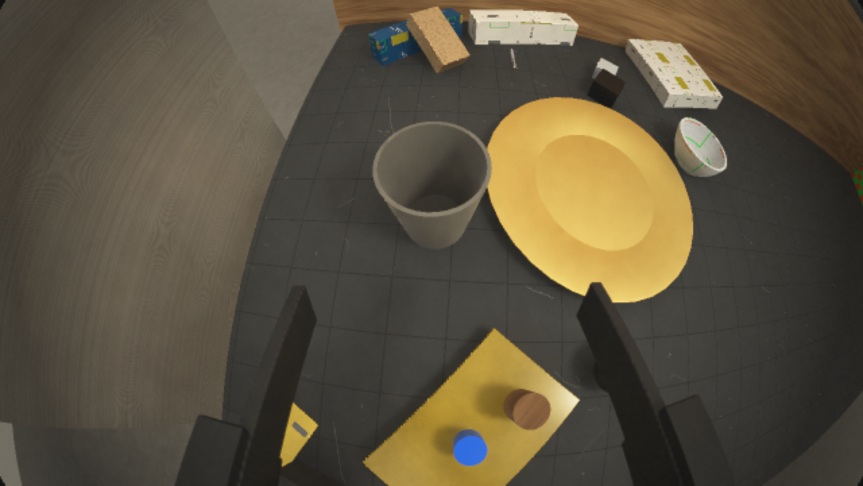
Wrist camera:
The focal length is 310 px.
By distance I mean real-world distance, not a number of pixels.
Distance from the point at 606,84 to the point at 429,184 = 11 in
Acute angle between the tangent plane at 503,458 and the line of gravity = 90 deg
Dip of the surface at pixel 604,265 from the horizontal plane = 14 deg
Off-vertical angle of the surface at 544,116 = 81 deg
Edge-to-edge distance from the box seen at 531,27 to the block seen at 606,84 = 4 in
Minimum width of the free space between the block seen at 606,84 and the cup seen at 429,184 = 10 in
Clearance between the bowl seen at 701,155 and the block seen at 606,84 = 3 in
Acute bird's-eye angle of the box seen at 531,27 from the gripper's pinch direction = 9 deg
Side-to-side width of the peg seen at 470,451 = 1 in
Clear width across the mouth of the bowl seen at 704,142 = 3 in
